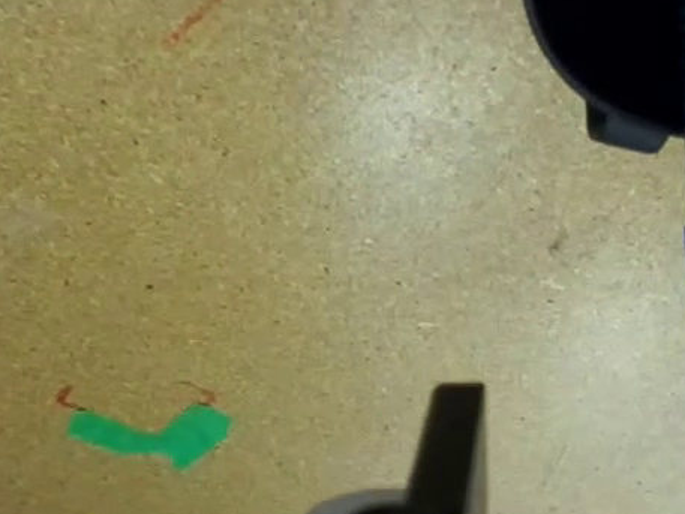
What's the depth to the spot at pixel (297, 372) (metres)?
about 0.509 metres
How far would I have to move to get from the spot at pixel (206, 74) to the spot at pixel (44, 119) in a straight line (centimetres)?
about 6.4 centimetres
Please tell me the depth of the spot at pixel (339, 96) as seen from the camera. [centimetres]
about 38.5 centimetres
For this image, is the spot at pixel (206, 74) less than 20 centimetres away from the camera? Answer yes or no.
no
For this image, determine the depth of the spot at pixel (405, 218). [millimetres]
about 423 millimetres
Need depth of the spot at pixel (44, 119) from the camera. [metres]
about 0.415 metres
